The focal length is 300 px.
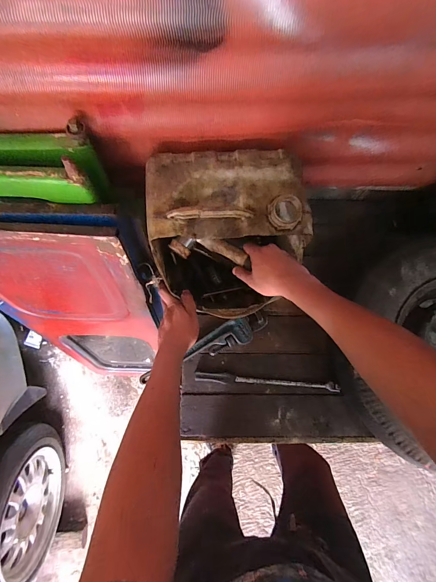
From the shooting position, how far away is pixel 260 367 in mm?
730

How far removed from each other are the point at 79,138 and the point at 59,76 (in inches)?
3.36

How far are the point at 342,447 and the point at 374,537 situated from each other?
37.8 cm

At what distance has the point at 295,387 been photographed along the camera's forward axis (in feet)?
2.408

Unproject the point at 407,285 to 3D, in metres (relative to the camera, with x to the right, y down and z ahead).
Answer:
(0.407, -0.011, 0.639)

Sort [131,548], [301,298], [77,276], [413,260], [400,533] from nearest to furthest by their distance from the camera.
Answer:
[131,548]
[301,298]
[77,276]
[413,260]
[400,533]

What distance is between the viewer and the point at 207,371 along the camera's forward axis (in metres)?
0.725

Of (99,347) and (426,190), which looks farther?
(99,347)

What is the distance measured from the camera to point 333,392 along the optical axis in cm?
72.1

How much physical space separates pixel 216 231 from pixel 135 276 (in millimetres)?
174

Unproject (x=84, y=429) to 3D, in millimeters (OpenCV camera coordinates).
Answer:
(-630, 652, 1403)

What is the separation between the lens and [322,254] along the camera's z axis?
37.98 inches

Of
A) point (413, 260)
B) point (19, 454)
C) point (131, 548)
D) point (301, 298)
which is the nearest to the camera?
point (131, 548)

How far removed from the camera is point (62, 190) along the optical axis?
1.431 ft

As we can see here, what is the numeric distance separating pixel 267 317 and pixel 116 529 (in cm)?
53.9

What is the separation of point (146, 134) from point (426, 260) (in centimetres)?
62.5

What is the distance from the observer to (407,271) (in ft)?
2.137

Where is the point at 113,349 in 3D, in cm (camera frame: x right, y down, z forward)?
(-53.2, 29.9, 151.3)

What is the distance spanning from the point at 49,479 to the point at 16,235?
125.2 centimetres

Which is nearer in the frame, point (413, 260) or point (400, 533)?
point (413, 260)

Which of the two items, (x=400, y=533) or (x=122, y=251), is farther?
(x=400, y=533)

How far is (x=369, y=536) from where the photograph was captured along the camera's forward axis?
127.3 cm

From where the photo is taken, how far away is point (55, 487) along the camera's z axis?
4.126ft
